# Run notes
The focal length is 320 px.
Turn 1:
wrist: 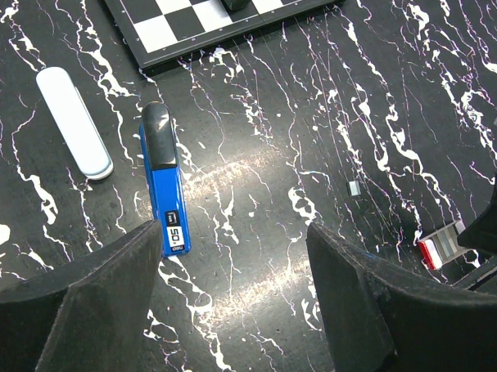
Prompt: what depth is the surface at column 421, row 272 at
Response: 15.9 inches

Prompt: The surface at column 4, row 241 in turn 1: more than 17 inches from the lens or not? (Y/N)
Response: N

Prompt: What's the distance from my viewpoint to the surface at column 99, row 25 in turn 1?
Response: 14.0 inches

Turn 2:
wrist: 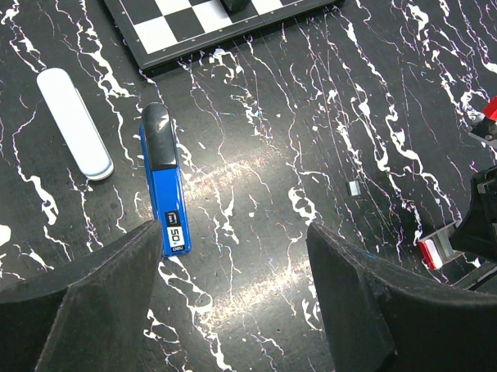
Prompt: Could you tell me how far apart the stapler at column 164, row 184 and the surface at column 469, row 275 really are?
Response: 15.9 inches

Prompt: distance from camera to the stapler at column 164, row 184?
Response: 11.7 inches

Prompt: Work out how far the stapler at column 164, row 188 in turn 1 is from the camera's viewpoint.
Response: 11.7 inches

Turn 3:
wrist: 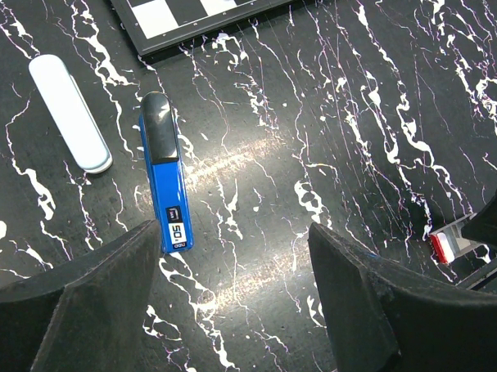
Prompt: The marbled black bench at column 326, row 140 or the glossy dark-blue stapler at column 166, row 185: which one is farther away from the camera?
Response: the marbled black bench

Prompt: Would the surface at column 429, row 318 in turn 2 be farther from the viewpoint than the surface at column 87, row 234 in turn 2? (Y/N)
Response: N

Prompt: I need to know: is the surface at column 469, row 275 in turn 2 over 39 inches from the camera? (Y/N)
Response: N

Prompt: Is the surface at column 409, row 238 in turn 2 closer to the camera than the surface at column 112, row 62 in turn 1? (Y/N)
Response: N

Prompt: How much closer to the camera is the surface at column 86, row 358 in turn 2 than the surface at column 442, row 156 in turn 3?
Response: 13.7 inches

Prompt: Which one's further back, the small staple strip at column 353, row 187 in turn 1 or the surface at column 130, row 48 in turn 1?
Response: the small staple strip at column 353, row 187 in turn 1

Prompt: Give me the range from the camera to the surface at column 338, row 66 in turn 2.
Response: 16.9 inches

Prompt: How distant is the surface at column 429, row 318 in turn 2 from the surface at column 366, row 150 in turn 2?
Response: 15.2 inches

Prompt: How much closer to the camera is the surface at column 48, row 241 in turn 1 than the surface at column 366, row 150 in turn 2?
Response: 4.4 inches

